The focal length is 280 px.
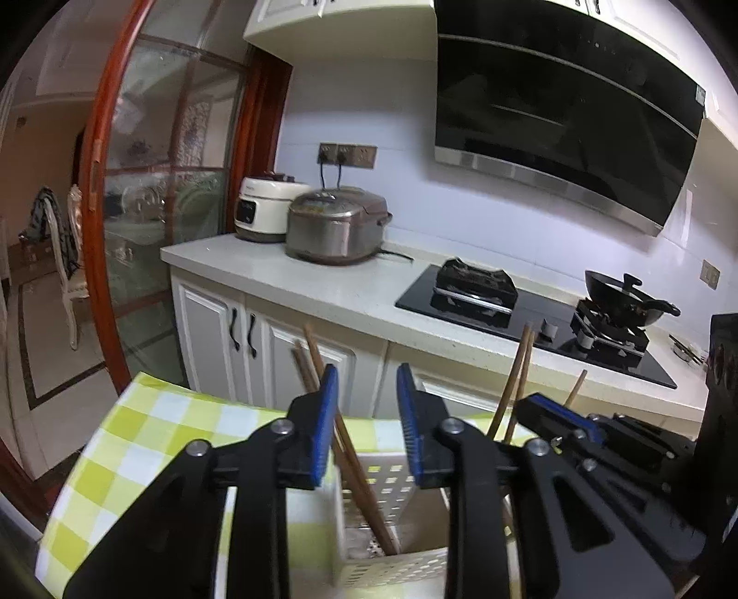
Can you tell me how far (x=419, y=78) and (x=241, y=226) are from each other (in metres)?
0.881

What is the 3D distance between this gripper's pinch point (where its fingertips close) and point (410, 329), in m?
0.384

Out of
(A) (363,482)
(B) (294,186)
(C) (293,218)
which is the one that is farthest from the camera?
(B) (294,186)

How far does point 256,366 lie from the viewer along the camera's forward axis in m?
0.740

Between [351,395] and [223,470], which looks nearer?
[223,470]

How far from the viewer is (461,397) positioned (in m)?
0.544

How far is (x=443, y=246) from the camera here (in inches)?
40.11

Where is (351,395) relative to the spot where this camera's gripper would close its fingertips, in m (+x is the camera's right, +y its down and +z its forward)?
(-0.038, 0.180, 0.512)

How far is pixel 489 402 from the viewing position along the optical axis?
519 millimetres

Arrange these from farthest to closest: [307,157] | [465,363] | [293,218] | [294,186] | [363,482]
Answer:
[307,157] > [294,186] > [293,218] > [465,363] > [363,482]

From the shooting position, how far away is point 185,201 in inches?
36.95

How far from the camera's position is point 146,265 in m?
0.836

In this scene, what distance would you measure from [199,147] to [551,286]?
1488 millimetres

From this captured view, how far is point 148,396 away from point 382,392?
0.469 meters

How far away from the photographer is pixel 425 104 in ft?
2.828

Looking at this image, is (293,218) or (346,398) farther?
(293,218)

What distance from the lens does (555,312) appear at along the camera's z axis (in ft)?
2.348

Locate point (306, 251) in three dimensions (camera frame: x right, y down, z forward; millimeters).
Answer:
(-172, -146, 782)

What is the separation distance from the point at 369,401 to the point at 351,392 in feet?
0.153

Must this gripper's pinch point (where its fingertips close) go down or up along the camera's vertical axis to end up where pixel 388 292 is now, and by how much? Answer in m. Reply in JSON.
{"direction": "up", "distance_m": 0.061}

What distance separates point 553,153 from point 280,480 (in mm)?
970

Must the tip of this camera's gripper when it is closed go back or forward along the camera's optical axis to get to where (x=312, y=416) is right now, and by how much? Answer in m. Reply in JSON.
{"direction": "back", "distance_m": 0.044}

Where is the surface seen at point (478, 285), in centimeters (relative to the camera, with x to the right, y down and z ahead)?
(27.1, -4.4, 66.7)

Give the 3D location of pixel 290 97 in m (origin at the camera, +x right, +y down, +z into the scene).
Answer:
(-0.357, -0.954, 1.029)

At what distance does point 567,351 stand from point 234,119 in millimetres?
1459

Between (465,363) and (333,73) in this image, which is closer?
(465,363)

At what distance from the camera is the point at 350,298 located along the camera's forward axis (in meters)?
0.594
